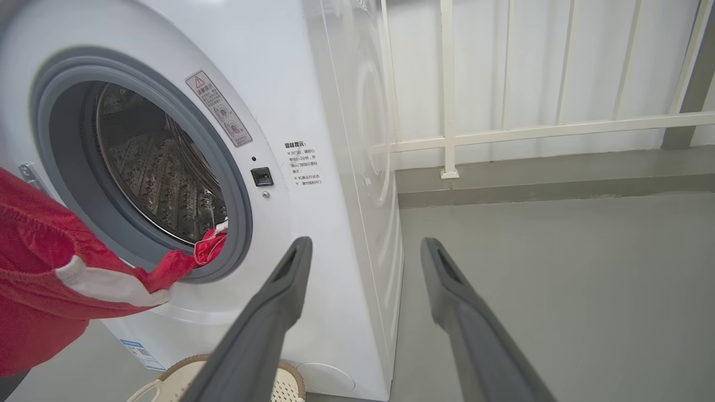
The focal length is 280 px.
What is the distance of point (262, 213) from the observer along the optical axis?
358 millimetres

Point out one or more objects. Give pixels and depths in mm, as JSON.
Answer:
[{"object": "white railing", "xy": [447, 111], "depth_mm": 1104}]

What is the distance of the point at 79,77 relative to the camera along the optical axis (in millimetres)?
306

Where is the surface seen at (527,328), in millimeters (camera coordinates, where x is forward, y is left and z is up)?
(620, -392, -239)

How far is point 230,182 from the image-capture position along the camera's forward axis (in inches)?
13.34

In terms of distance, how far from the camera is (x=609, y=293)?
656 mm

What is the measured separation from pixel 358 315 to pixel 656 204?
1.198 m

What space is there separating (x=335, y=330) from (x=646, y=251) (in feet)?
3.042

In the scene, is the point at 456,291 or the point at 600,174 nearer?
the point at 456,291

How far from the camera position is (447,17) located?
93.3 cm

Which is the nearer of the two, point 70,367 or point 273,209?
point 273,209

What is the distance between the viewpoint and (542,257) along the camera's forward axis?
810 mm

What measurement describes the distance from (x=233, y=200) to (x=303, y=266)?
29.3 cm

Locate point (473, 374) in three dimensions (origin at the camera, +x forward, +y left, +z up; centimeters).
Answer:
(6.2, -2.7, -3.4)

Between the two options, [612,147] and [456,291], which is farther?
[612,147]

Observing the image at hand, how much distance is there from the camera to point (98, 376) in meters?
0.717

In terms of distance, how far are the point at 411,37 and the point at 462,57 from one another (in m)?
0.213

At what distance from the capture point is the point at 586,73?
0.985 metres
